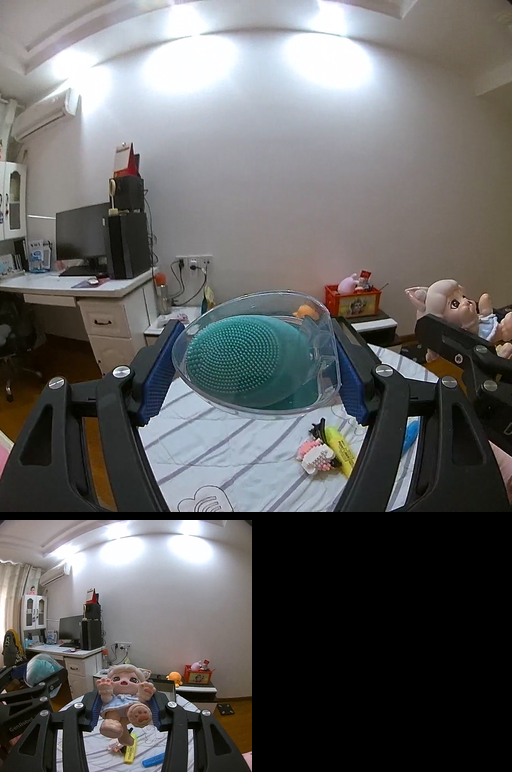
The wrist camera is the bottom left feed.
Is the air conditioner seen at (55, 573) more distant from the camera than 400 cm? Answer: no
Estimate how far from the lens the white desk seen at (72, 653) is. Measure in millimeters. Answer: 1225 mm
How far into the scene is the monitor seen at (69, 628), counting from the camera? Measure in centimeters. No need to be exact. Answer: 166 cm
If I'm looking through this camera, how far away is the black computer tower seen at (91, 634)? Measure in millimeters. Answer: 1389 mm
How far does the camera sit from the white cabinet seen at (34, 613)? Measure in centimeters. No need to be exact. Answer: 175 cm
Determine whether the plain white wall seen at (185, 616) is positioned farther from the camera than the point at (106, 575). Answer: no
